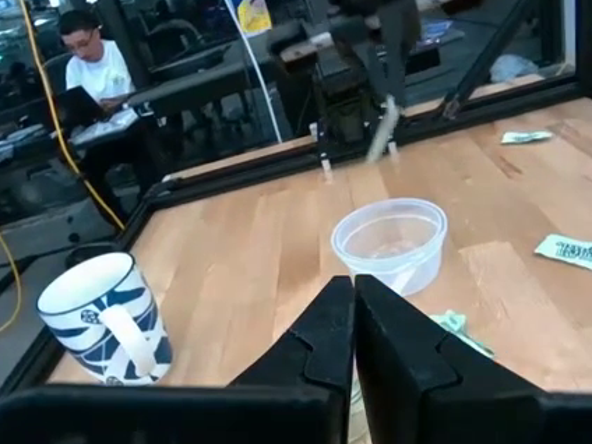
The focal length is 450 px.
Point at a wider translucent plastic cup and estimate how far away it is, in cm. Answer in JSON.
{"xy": [387, 239], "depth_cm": 46.0}
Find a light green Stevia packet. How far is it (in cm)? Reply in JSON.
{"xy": [589, 254], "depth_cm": 38.0}
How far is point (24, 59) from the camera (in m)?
3.16
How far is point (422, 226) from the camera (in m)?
0.44
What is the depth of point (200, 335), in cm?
43.9
